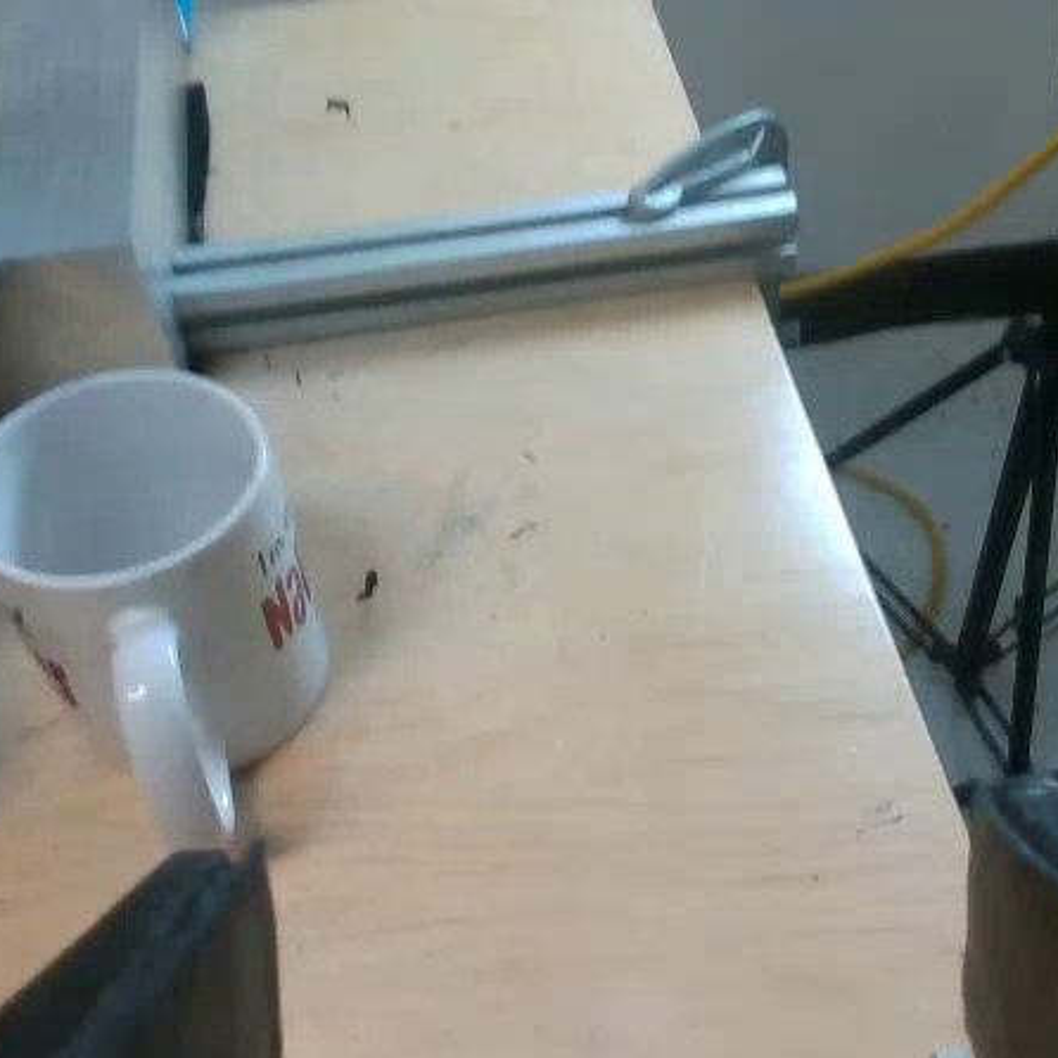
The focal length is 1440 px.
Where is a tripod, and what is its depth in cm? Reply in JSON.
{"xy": [1040, 451], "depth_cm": 108.7}
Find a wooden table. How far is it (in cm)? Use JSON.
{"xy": [577, 712], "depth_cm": 44.4}
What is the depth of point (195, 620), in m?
0.382
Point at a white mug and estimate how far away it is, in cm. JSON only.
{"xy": [150, 582], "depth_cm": 36.7}
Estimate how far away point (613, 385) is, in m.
0.544
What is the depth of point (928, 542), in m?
1.540
